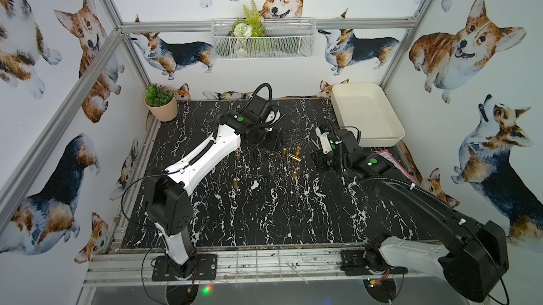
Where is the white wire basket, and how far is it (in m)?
(240, 38), 0.859 m
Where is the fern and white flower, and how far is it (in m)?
(248, 29), 0.829 m
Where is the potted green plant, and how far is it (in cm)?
(161, 100), 105.1 cm
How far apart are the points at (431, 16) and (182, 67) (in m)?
1.060
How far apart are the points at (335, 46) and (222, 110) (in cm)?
61.7
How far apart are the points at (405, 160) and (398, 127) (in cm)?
15.8
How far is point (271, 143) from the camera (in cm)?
71.9
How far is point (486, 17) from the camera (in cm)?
69.0
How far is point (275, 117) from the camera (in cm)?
68.7
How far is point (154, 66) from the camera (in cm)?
110.4
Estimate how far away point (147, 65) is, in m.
1.095
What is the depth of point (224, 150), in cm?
54.1
